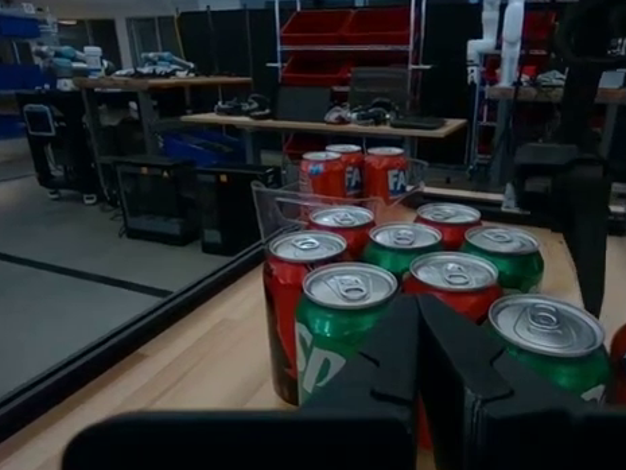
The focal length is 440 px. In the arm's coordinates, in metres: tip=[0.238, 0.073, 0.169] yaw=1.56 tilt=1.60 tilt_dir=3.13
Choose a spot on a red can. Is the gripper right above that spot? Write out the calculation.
Red can: at (451, 218)
Spot straight below the gripper: below the picture
Offset right in the picture: about 0.058 m
Offset up in the picture: about 0.258 m
Picture right, in the arm's axes = (cos(yaw), sin(yaw)) = (cos(1.56), sin(1.56)) = (0.011, 1.000)
Picture up, in the arm's axes = (-sin(yaw), cos(yaw)) = (-1.000, 0.011)
Move = offset right * picture right + offset up * picture up = 0.058 * (0.011, 1.000) + 0.258 * (-1.000, 0.011) = (-0.257, 0.061) m
New position = tip + move = (0.238, 0.073) + (-0.257, 0.061) = (-0.019, 0.134) m
Distance to move = sqrt((-0.257)^2 + 0.061^2) = 0.264 m
Lined up (within 0.02 m)? 0.264 >= 0.02, so no
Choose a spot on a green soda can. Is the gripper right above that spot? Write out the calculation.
Green soda can: at (501, 245)
Spot straight below the gripper: below the picture
Offset right in the picture: about 0.084 m
Offset up in the picture: about 0.197 m
Picture right, in the arm's axes = (cos(yaw), sin(yaw)) = (cos(1.56), sin(1.56)) = (0.011, 1.000)
Picture up, in the arm's axes = (-sin(yaw), cos(yaw)) = (-1.000, 0.011)
Move = offset right * picture right + offset up * picture up = 0.084 * (0.011, 1.000) + 0.197 * (-1.000, 0.011) = (-0.196, 0.086) m
New position = tip + move = (0.238, 0.073) + (-0.196, 0.086) = (0.042, 0.159) m
Distance to move = sqrt((-0.196)^2 + 0.086^2) = 0.214 m
Lined up (within 0.02 m)? 0.214 >= 0.02, so no
